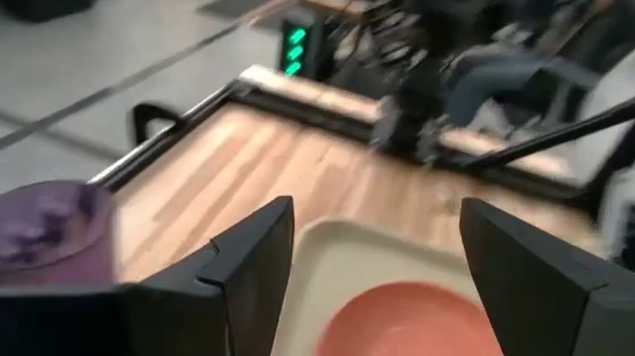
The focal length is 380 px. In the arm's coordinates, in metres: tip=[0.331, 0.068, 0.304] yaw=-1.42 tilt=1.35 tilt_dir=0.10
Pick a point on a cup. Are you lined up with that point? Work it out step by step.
Cup: at (44, 228)
Going straight down, the gripper lands: below the image
Offset right in the image ≈ -0.229 m
Offset up in the image ≈ 0.137 m
Image right, in the arm's axes = (cos(yaw), sin(yaw)) = (cos(-1.42), sin(-1.42)) = (0.150, -0.989)
Image up, in the arm's axes = (-sin(yaw), cos(yaw)) = (0.989, 0.150)
Move = offset right * image right + offset up * image up = -0.229 * (0.150, -0.989) + 0.137 * (0.989, 0.150) = (0.101, 0.247) m
Goal = tip + move = (0.331, 0.068) + (0.101, 0.247) = (0.432, 0.315) m
Distance to move = sqrt(0.101^2 + 0.247^2) = 0.267 m
Lined up (within 0.02 m)? 0.267 >= 0.02, so no
